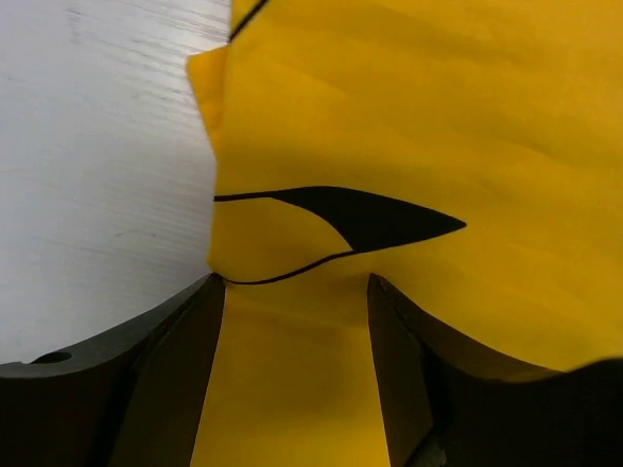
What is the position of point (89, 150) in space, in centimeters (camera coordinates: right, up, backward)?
(-8.5, 3.2, -16.0)

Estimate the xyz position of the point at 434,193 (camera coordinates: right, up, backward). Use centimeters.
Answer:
(4.7, 1.5, -15.7)

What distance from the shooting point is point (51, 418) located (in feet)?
0.175

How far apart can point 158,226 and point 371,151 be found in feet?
0.295

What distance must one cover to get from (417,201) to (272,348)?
3.29 inches

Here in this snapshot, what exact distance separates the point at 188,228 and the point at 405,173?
0.089 metres

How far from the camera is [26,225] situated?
0.163 metres

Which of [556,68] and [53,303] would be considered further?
[53,303]

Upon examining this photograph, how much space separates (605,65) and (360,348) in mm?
139

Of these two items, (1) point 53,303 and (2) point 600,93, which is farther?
(1) point 53,303

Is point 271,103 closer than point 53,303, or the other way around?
point 271,103

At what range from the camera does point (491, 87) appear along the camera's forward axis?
14.9 centimetres

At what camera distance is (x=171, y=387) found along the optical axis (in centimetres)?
9.7

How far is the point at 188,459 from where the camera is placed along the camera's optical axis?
11.1 centimetres

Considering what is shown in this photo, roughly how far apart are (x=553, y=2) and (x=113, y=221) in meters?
0.179

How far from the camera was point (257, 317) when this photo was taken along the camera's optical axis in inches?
6.65

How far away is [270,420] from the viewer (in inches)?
7.01

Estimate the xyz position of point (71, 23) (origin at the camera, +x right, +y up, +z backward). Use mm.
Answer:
(-87, 76, -150)

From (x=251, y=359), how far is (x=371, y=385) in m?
0.053

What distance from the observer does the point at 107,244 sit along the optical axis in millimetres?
168

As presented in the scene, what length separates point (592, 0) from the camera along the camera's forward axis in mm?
141
